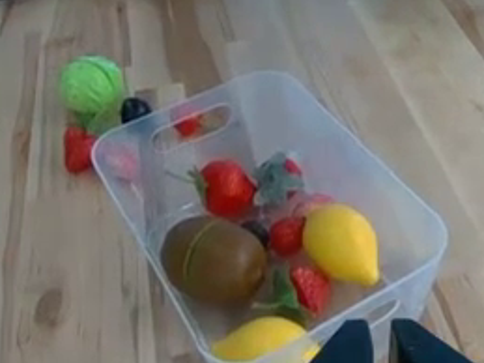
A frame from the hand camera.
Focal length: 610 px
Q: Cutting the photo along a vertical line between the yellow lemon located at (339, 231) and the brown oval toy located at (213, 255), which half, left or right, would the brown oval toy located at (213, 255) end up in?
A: left
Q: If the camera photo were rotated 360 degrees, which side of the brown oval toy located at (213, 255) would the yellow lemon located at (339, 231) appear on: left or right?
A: right
